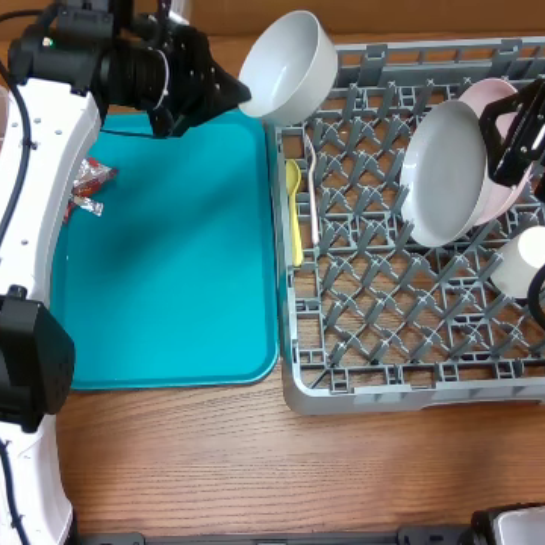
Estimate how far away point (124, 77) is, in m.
0.610
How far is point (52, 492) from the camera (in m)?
0.646
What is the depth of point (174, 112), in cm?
69.7
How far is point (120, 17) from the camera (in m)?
0.622
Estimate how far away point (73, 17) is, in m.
0.603
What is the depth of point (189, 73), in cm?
67.2
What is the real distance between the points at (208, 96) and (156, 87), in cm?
5.4
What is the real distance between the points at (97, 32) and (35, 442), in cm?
35.2
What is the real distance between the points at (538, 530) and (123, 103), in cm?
53.6
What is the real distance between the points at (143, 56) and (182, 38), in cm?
5.1
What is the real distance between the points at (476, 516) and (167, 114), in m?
0.527
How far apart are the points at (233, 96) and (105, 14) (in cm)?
17.6
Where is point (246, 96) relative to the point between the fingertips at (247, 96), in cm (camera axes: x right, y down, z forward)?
-0.2, 0.3, -1.2
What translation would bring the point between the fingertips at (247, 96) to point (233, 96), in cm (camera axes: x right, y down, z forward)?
-1.5, 0.8, -3.0
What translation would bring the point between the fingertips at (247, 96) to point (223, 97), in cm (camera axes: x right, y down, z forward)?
-2.5, 1.6, -5.5
